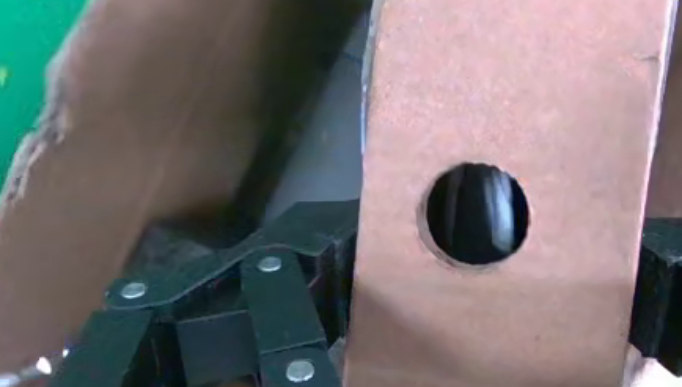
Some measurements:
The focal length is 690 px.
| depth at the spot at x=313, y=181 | 562 millimeters |
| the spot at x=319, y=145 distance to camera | 562 millimeters |
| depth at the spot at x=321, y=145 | 561 millimeters |
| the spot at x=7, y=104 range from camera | 588 millimeters |
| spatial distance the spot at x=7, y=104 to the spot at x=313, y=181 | 255 millimeters |
